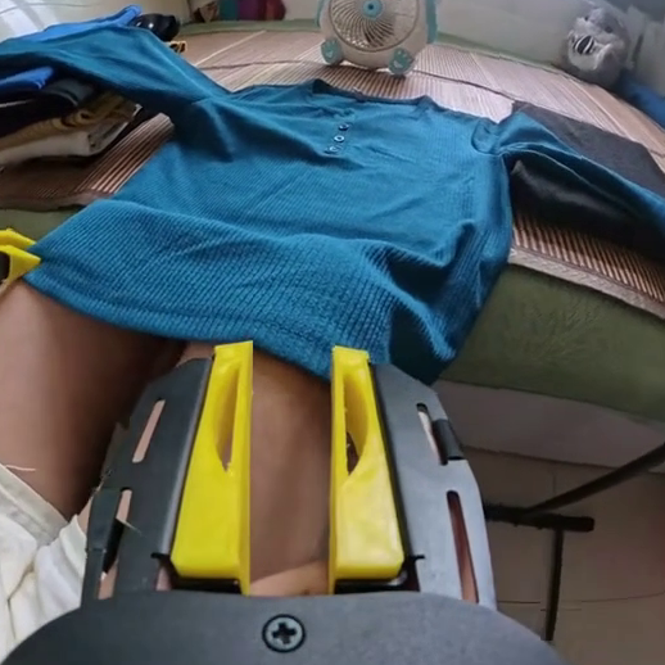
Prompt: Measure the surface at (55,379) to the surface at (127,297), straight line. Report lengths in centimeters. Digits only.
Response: 8.5

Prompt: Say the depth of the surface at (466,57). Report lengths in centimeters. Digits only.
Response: 96.9

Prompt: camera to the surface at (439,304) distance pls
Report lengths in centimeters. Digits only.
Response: 31.9

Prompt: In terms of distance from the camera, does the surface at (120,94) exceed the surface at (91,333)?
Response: Yes

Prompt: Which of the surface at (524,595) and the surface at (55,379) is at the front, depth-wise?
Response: surface at (55,379)

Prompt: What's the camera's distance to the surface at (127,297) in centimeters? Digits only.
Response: 22.3

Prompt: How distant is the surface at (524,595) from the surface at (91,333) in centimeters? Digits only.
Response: 81.1

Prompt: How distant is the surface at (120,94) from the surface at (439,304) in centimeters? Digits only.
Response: 51.7

